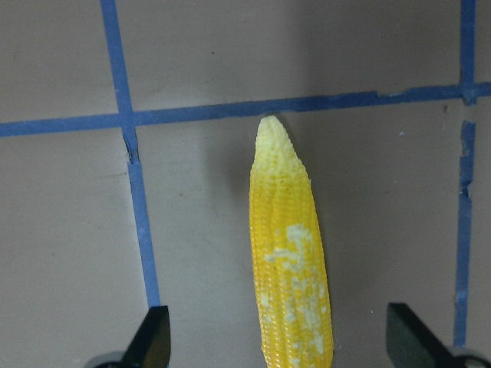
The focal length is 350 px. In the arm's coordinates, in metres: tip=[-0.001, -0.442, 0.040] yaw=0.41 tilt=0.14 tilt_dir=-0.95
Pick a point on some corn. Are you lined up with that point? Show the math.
Corn: pixel (290, 277)
Going straight down, the gripper lands at: (267, 272)
Gap right in the picture: about 0.012 m
Gap up in the picture: about -0.003 m
Picture right, in the arm's axes = (cos(yaw), sin(yaw)) = (cos(0.41), sin(0.41)) = (0.917, 0.399)
Picture up, in the arm's axes = (-sin(yaw), cos(yaw)) = (-0.399, 0.917)
Move = gap right * picture right + gap up * picture up = 0.012 * (0.917, 0.399) + (-0.003) * (-0.399, 0.917) = (0.012, 0.002) m
Goal = tip + move = (-0.001, -0.442) + (0.012, 0.002) = (0.011, -0.440) m
Length of the move = sqrt(0.012^2 + 0.002^2) = 0.012 m
Lined up (within 0.02 m)? 0.012 < 0.02, so yes
